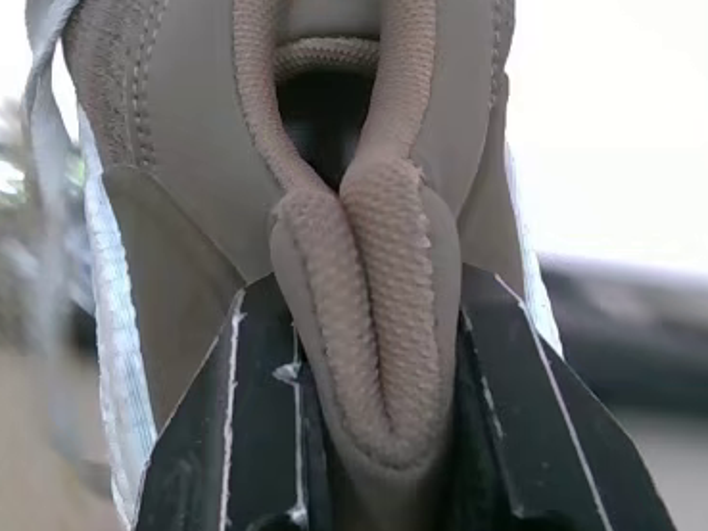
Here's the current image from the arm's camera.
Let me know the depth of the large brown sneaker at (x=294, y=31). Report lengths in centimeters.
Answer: 10.0 cm
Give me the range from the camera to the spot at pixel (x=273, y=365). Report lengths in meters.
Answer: 0.067 m
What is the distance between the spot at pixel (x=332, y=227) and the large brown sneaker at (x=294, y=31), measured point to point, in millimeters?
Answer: 41 mm
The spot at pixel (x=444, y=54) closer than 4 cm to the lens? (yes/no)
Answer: no
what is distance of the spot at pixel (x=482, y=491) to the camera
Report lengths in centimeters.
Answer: 6.3 cm
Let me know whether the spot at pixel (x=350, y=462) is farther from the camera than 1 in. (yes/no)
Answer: yes
